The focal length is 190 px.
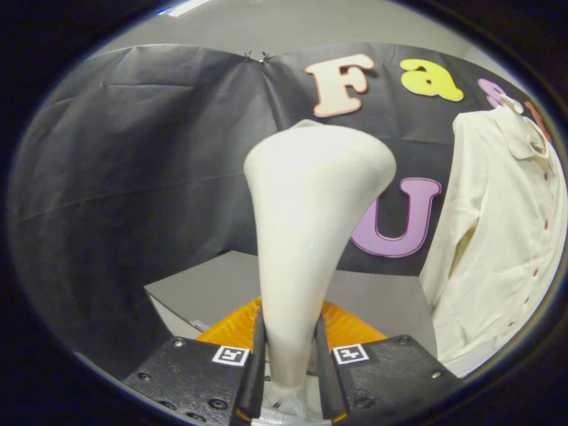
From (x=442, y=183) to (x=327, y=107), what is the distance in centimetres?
48.6

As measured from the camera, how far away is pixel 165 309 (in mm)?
274

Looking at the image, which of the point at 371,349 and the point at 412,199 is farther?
the point at 412,199

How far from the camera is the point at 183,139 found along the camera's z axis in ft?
1.869

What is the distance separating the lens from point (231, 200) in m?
0.678

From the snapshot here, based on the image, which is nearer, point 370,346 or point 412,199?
point 370,346

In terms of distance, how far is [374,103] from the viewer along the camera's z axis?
1.643 feet

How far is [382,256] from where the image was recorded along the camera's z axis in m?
0.568

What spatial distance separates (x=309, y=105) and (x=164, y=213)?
2.220 feet

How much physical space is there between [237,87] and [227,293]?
858 millimetres

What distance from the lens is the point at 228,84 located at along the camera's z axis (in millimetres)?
620

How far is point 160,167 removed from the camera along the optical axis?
1.759ft

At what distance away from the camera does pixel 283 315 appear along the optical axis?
9.6 cm

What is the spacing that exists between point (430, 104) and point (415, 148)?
0.217 m

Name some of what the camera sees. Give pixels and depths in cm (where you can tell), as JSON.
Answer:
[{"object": "grey tabletop", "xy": [378, 302]}, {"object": "orange block", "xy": [345, 328], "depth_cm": 8.8}, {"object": "black cloth wall", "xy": [147, 165], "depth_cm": 50.1}]

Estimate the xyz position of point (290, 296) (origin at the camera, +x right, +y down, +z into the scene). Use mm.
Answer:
(3, 52, 97)

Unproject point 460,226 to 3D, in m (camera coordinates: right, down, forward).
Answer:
(0.250, 0.018, 0.189)

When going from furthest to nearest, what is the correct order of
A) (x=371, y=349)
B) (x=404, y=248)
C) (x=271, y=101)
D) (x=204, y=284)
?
(x=271, y=101) → (x=404, y=248) → (x=204, y=284) → (x=371, y=349)
